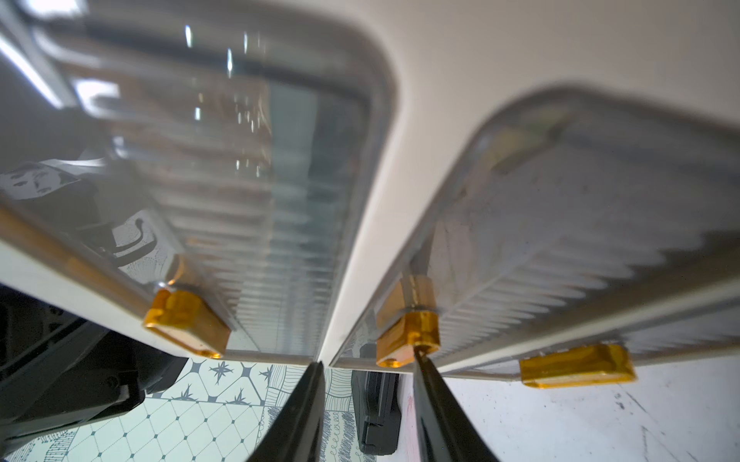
1. The surface at column 418, row 419 — depth? Tell me briefly.
About 90 millimeters from the camera.
2. I'd like the distance from the camera to the surface at column 239, row 402. Tell me briefly.
It's 574 millimeters away.
3. Is the surface at column 224, row 314 out past 200 millimeters from the camera?
No.
4. i need the depth for the surface at column 267, row 298
Tell me briefly.
About 93 millimeters.
